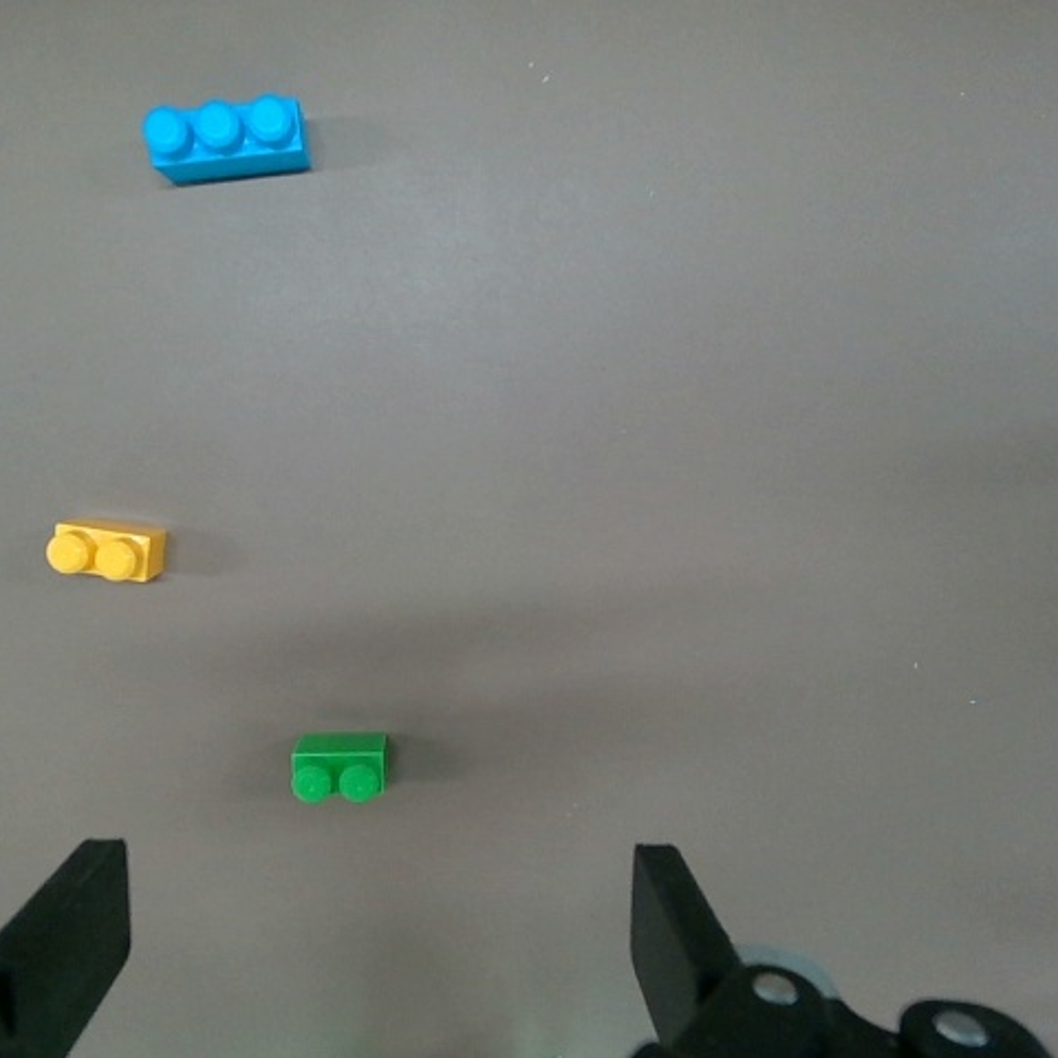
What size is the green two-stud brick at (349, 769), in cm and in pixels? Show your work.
Physical size: about 6.4 cm
Endpoints: (292, 769), (386, 769)
Size in pixels = 386 - 292 = 94 px
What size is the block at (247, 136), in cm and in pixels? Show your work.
Physical size: about 9.5 cm
Endpoints: (148, 148), (303, 130)
Size in pixels = sqrt((303 - 148)^2 + (148 - 130)^2) = 156 px
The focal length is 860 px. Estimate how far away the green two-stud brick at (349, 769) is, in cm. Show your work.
Depth = focal length * physical size / size in pixels = 860 * 6.4 / 94 = 58.6 cm
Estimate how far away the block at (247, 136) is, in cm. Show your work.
Depth = focal length * physical size / size in pixels = 860 * 9.5 / 156 = 52.4 cm
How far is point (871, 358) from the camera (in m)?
0.581
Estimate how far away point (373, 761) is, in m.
0.588
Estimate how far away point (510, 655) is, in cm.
61.3
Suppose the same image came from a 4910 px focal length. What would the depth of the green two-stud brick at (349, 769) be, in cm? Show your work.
Depth = focal length * physical size / size in pixels = 4910 * 6.4 / 94 = 334.3 cm
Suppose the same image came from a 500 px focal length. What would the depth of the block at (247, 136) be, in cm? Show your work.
Depth = focal length * physical size / size in pixels = 500 * 9.5 / 156 = 30.4 cm
